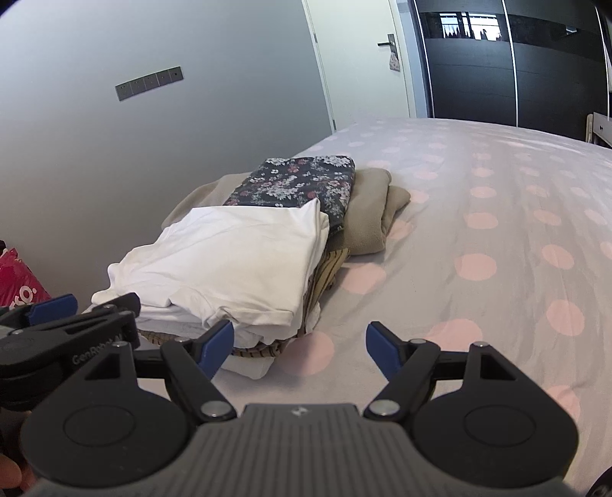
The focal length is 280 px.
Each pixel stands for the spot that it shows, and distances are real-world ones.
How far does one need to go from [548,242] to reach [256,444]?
0.56m

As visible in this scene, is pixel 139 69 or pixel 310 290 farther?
pixel 139 69

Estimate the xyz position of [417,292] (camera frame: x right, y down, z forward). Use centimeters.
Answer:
(15.8, 4.1, 37.2)

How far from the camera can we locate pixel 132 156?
48.15 inches

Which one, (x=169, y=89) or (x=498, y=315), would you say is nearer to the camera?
(x=498, y=315)

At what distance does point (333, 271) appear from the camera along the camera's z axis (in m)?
0.39

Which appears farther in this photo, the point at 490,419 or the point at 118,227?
the point at 118,227

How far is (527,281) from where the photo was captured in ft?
1.07

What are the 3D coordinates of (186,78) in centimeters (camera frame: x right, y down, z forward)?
(-65.3, -104.4, 130.0)

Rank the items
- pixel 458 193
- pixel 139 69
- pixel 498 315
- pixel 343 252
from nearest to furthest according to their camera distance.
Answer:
pixel 498 315, pixel 343 252, pixel 458 193, pixel 139 69

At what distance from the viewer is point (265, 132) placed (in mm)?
1869

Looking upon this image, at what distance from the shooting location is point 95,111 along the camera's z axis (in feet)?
3.21

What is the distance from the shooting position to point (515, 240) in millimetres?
403

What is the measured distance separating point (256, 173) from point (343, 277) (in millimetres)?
308

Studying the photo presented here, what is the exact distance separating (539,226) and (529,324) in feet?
0.87

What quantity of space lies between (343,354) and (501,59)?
2.33 m

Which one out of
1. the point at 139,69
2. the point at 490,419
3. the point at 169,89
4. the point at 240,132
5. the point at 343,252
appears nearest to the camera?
the point at 490,419

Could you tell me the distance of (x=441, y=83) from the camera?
67.86 inches

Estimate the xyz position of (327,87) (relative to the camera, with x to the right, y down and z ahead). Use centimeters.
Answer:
(22.9, -153.8, 220.4)

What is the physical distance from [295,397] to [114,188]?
54.63 inches

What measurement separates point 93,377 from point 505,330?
1.255 ft

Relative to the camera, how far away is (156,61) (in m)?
1.12

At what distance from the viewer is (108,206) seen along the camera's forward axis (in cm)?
119.0
